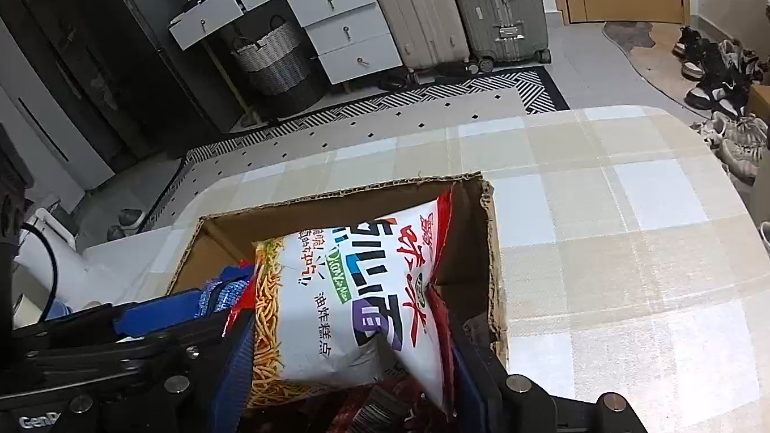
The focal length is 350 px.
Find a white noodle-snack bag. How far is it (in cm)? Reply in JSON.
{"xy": [347, 304], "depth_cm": 10.3}
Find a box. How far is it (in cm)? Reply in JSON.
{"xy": [473, 289], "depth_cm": 22.6}
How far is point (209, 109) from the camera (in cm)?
186.4
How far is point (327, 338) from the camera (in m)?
0.10
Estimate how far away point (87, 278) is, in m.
0.74
